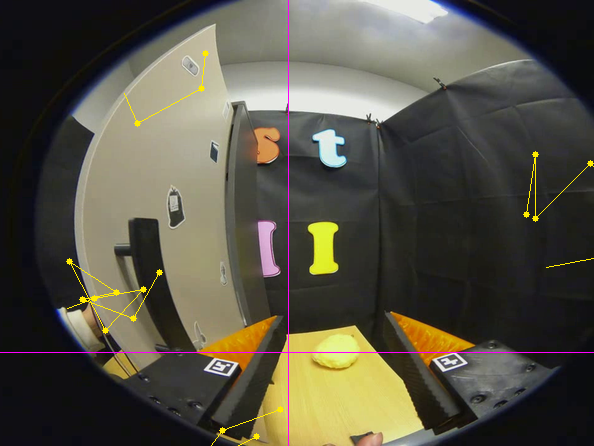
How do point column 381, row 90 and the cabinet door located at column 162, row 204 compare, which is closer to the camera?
The closer one is the cabinet door located at column 162, row 204.
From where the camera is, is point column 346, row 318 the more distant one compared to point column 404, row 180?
yes
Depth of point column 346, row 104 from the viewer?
39.8 in.
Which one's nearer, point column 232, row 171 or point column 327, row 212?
Point column 232, row 171 is closest.
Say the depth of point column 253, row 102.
Depth: 37.6 in.
